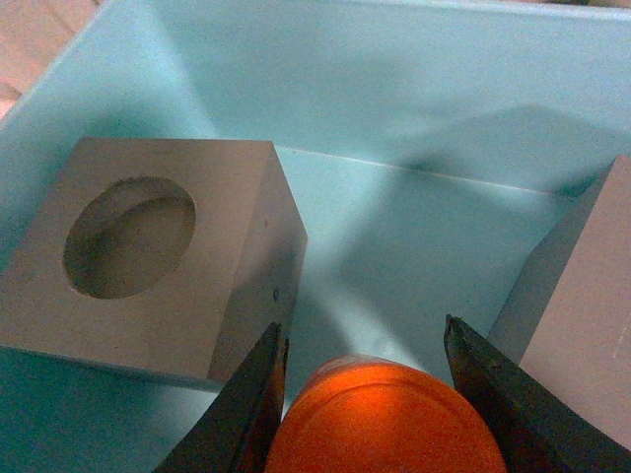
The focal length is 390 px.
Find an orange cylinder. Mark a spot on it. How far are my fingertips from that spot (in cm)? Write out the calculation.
Where the fingertips would meet: pixel (346, 329), depth ≈ 10.0 cm
Orange cylinder: pixel (385, 419), depth ≈ 6.9 cm
Ahead = object depth - fingertip depth = 6.9 - 10.0 = -3.1 cm
Right of the fingertips ≈ 0.4 cm
Down from the fingertips ≈ 0.9 cm
Total distance = sqrt(ahead^2 + right^2 + down^2) = sqrt((-3.1)^2 + 0.4^2 + 0.9^2) = 3.3 cm
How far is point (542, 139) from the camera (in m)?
0.192
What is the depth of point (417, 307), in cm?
20.4
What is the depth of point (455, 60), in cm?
17.1
